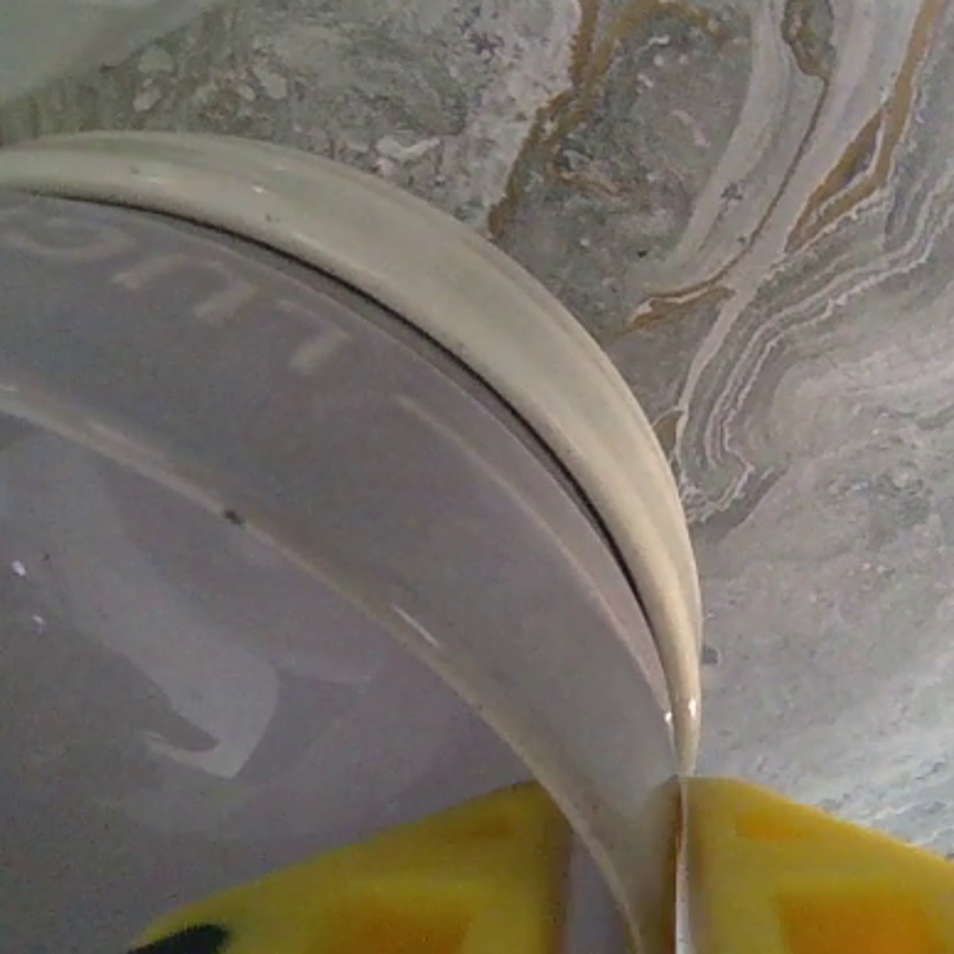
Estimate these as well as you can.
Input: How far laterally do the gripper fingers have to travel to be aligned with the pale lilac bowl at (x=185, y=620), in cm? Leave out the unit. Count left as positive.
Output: +5.8
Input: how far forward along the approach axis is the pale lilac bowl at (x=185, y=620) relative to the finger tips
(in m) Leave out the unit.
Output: 0.037
